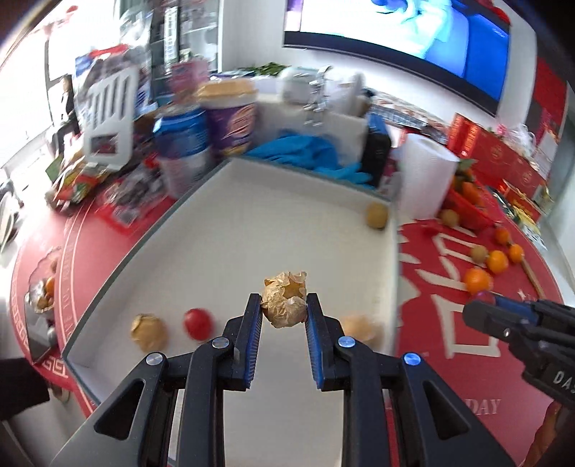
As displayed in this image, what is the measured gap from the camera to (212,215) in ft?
0.76

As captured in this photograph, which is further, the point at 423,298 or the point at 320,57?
the point at 320,57

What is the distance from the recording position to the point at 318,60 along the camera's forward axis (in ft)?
4.30

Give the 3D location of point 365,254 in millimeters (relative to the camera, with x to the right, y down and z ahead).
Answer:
(84, 9, 211)

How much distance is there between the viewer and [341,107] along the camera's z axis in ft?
0.79

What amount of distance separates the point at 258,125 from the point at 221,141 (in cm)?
6.7

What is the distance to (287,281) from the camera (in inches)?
4.42

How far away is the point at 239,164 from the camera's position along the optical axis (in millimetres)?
263

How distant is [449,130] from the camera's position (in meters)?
1.09

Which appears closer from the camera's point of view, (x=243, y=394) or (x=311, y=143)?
(x=243, y=394)

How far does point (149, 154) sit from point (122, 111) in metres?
0.09

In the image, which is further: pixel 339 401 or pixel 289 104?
pixel 289 104

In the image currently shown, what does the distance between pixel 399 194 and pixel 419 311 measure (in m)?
0.16

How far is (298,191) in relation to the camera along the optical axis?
0.865 ft

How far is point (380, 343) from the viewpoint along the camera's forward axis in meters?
0.13

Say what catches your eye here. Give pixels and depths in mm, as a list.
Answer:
- papery husked fruit [284,300]: 106 mm
- grey tray [230,230]: 219 mm

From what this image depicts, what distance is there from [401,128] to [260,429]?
166.0cm

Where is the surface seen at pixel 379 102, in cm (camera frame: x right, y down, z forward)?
(66.5, -97.4, 116.2)
